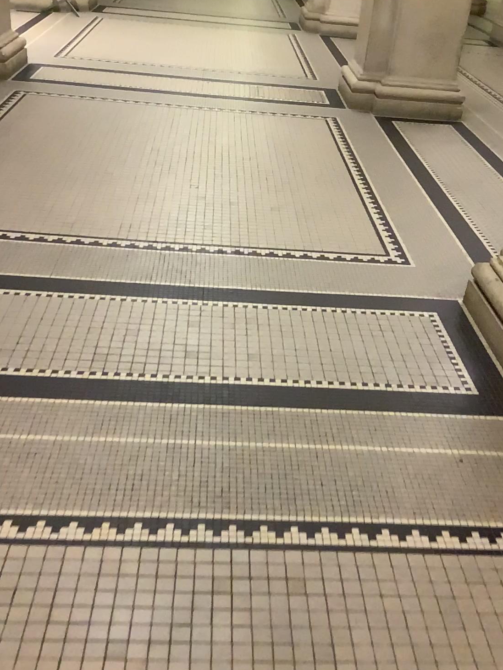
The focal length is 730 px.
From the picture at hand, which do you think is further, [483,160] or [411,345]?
[483,160]

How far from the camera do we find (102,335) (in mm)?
2625

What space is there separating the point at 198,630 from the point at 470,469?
966 millimetres

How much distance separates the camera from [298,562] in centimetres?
180

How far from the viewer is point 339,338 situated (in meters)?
2.74

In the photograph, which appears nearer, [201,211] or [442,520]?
[442,520]

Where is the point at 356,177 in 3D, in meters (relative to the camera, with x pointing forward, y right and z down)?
(4.40, 0.64, -0.95)

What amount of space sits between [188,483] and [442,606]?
73cm

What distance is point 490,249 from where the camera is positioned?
3.71 meters

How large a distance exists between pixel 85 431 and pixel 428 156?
350cm

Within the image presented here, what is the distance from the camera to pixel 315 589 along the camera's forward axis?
1.73m

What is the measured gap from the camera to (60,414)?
7.30 feet

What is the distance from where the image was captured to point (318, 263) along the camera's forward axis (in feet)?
10.9

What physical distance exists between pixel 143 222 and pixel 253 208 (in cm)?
61

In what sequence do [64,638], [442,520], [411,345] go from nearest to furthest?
[64,638], [442,520], [411,345]

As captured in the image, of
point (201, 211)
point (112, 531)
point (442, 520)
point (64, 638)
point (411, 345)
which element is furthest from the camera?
point (201, 211)

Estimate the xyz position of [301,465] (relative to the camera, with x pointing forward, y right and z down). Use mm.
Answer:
(2111, 145, 379)

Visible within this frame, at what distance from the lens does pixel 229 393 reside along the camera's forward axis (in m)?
2.37

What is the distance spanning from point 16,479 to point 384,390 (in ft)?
3.96

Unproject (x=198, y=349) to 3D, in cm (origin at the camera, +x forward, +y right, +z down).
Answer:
(259, -19, 5)

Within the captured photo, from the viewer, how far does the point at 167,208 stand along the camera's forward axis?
3.74m

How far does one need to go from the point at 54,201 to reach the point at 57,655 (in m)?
2.62
